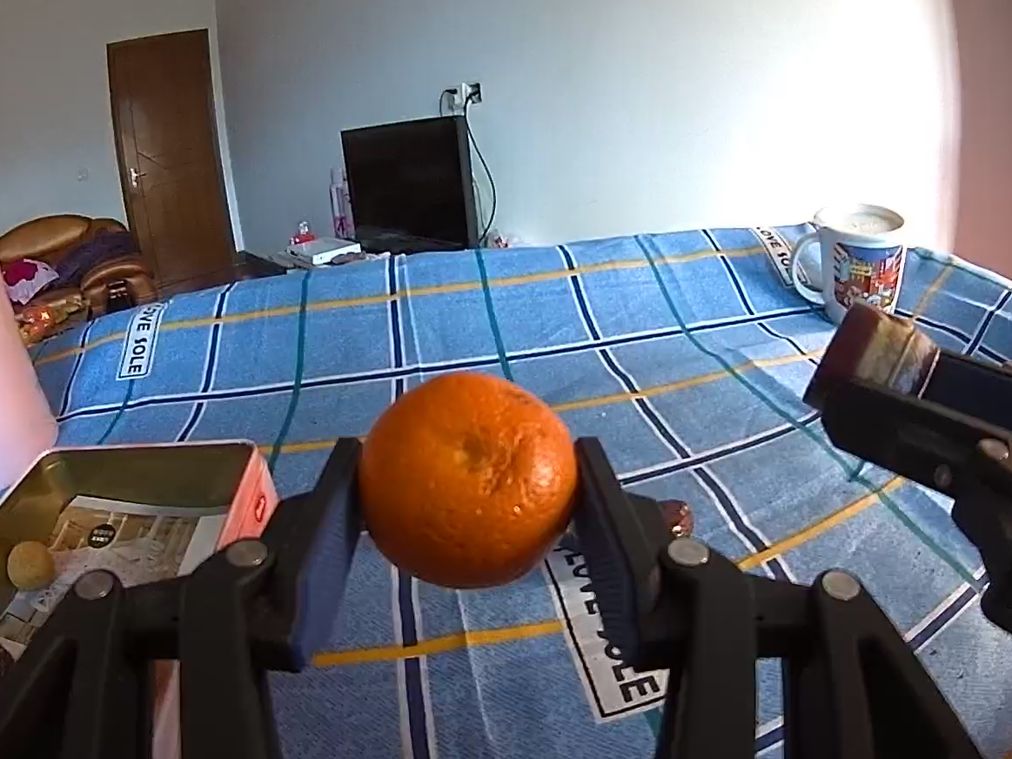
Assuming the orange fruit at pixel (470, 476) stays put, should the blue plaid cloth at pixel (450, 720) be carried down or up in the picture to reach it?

Up.

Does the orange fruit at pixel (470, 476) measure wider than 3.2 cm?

Yep.

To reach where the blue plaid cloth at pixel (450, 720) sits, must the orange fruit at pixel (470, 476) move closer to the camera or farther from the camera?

Farther.

